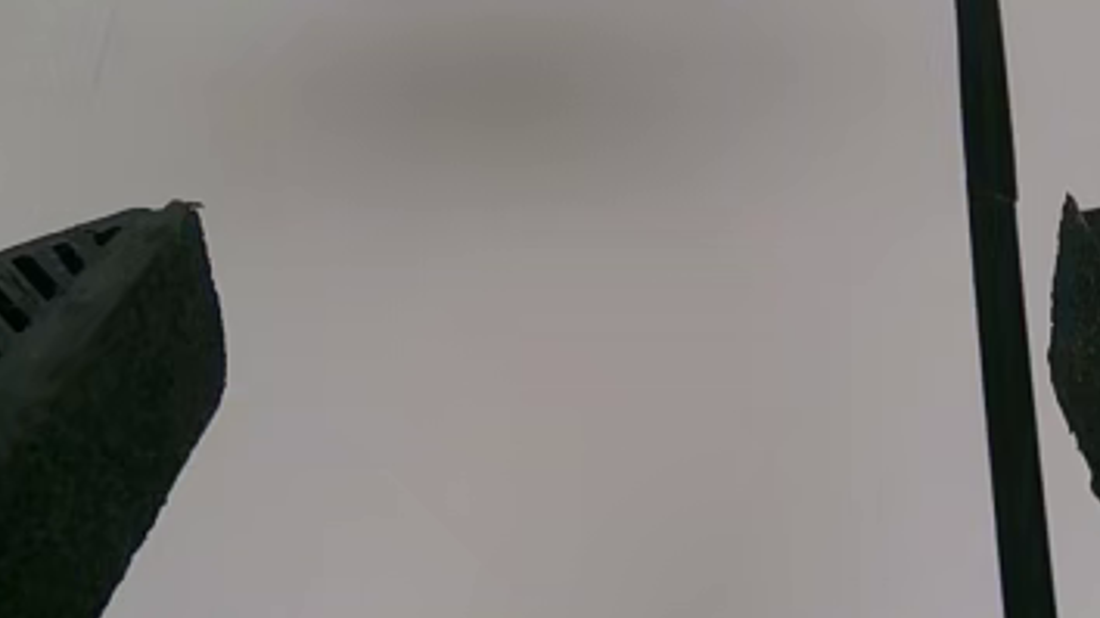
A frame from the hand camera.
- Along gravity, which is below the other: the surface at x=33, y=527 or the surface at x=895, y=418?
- The surface at x=895, y=418.
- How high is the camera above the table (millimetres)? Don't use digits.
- Four hundred thirty-one millimetres.
